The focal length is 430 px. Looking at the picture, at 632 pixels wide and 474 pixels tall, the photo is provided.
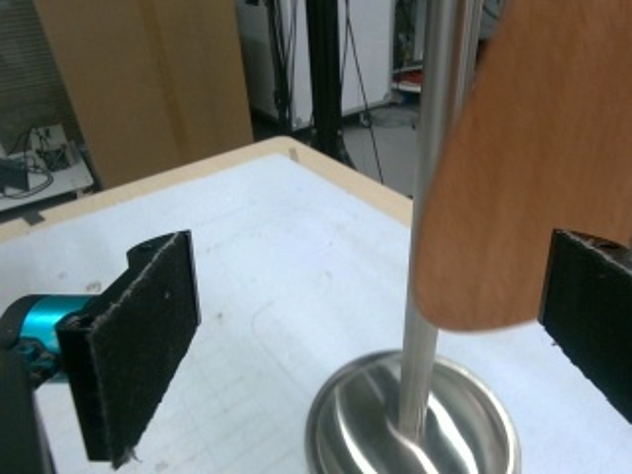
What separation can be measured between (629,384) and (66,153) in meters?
2.455

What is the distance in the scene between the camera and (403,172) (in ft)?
7.161

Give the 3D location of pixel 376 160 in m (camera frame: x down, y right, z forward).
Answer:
(-0.406, 0.322, 2.286)

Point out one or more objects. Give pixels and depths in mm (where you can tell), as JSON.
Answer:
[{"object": "blade", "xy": [538, 168], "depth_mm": 137}, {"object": "pole", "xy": [419, 249]}]

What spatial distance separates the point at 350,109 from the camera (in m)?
2.672

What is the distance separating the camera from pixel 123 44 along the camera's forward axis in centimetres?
176.1

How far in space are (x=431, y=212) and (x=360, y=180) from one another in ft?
1.697

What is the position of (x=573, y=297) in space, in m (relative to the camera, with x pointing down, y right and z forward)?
(0.012, 0.052, 0.085)

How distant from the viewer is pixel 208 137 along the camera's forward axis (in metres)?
2.120

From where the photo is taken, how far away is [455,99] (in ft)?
0.515

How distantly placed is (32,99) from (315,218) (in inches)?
95.95

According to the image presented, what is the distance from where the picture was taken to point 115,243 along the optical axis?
53.2cm

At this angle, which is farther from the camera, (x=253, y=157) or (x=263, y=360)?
(x=253, y=157)

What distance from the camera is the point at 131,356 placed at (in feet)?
0.231

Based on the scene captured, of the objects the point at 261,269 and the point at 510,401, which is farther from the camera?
the point at 261,269

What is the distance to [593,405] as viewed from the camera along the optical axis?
0.312 metres

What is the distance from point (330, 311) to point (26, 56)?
2568mm

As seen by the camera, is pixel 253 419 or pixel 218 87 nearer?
pixel 253 419
